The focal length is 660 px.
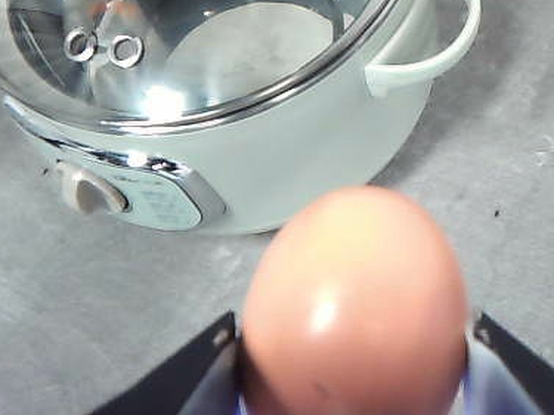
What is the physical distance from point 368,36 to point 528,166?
0.16 meters

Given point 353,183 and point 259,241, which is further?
point 259,241

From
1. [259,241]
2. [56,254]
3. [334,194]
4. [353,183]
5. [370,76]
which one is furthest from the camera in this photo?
[56,254]

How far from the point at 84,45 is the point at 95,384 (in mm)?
208

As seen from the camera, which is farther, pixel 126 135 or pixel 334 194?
pixel 126 135

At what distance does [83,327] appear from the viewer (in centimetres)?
42.0

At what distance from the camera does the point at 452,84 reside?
1.413 ft

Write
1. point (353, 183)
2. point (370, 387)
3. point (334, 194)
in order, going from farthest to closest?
point (353, 183) → point (334, 194) → point (370, 387)

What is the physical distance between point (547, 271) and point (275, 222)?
6.18 inches

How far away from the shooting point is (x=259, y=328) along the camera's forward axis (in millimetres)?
115

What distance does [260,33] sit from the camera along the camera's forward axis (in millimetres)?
439

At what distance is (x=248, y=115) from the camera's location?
292mm

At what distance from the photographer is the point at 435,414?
0.11 m

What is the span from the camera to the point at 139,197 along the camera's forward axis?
1.132ft

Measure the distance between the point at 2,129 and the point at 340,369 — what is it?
1.485 ft

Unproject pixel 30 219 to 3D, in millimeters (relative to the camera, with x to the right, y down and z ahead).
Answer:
(-161, 8, 462)

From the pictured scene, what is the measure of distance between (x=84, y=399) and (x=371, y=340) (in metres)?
0.33

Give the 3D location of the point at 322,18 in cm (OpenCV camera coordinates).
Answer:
(3.0, -12.3, 43.0)

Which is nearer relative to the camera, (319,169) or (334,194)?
(334,194)

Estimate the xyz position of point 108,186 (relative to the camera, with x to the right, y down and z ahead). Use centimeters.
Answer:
(-8.3, -1.0, 34.2)

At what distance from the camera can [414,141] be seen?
1.379 feet

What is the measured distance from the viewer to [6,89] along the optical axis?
0.34m

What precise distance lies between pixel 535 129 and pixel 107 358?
295 millimetres
